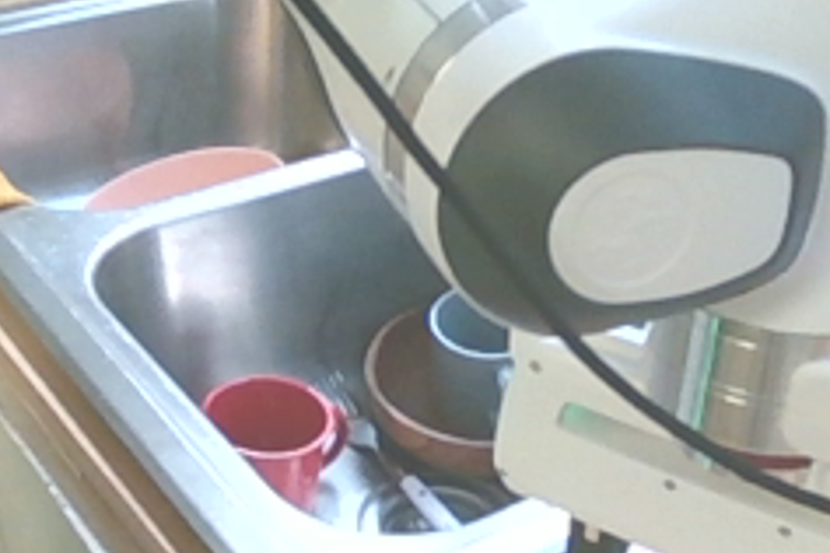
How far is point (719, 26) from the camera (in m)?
0.37
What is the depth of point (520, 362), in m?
0.53
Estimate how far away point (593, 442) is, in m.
0.52
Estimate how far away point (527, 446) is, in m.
0.55
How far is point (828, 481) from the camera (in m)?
0.45
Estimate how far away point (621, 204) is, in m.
0.37
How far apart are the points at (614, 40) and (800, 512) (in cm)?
19.9
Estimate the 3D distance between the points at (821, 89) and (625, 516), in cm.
20.0
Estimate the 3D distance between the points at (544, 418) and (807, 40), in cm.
19.8
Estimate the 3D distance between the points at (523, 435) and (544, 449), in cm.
1.0
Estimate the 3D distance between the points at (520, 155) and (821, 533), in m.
0.20
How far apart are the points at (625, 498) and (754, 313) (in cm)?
12.0
